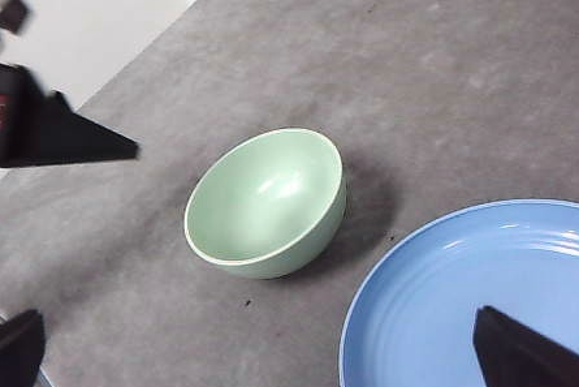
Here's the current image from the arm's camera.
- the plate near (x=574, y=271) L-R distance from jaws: 7.3 in to the right
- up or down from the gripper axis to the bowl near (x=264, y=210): down
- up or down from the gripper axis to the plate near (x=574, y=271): down
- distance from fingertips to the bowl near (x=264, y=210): 15.3 in
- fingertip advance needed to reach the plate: 8.0 in
